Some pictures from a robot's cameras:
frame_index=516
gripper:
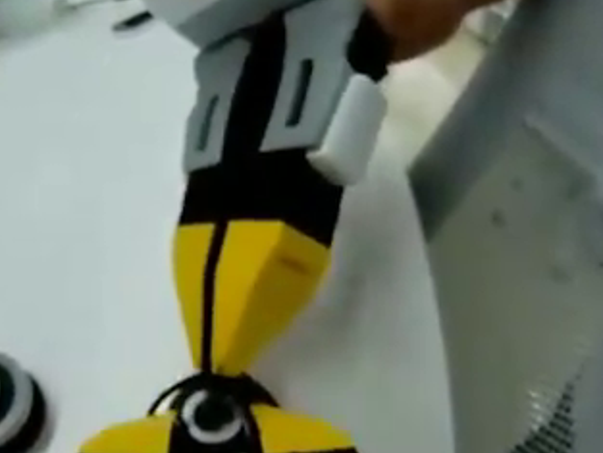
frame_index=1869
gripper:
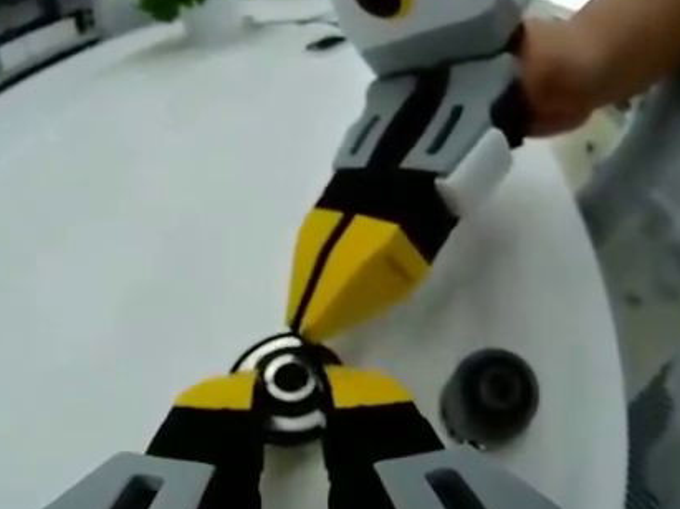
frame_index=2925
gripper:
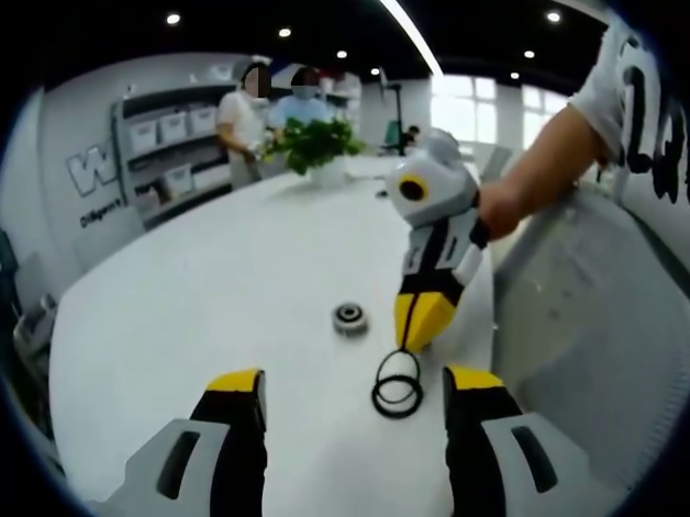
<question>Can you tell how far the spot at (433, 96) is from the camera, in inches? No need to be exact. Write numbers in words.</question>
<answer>one hundred fifty-eight inches</answer>
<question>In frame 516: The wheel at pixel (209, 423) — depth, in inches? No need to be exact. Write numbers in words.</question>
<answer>five inches</answer>
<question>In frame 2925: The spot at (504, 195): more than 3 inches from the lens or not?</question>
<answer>yes</answer>
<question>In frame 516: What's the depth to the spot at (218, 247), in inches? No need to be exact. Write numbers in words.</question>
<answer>five inches</answer>
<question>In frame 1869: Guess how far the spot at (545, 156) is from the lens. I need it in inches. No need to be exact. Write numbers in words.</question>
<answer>twelve inches</answer>
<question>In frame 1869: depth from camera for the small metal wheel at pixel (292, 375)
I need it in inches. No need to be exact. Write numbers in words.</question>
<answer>five inches</answer>
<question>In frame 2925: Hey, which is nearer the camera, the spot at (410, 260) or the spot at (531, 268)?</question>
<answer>the spot at (410, 260)</answer>
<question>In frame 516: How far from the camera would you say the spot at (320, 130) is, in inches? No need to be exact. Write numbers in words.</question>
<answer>four inches</answer>
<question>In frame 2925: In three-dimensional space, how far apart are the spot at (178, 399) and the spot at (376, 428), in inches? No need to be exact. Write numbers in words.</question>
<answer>eight inches</answer>
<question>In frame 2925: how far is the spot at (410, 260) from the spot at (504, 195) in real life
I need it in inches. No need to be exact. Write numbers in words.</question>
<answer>five inches</answer>
